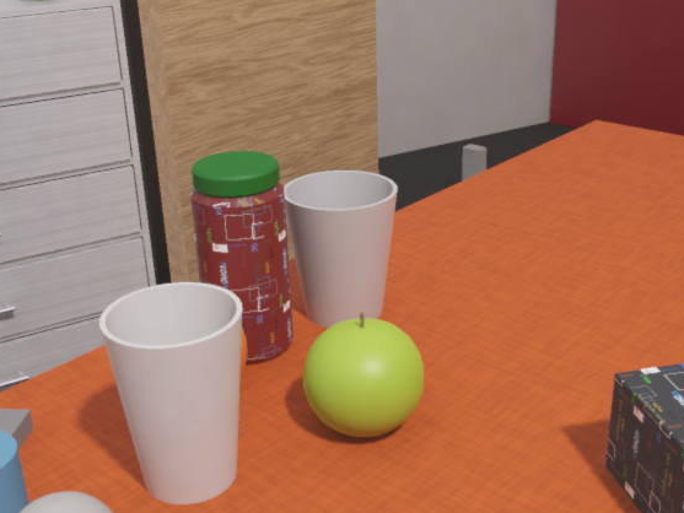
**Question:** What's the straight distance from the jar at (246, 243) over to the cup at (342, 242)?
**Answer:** ~8.1 centimetres

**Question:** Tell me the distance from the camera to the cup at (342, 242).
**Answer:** ~67.2 centimetres

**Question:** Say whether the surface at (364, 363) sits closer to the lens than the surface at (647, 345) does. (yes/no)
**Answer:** Yes

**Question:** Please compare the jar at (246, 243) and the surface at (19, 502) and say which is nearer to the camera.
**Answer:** The surface at (19, 502)

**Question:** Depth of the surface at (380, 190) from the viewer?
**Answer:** ~72.4 centimetres

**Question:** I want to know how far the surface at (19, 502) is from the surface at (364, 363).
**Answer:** ~20.7 centimetres

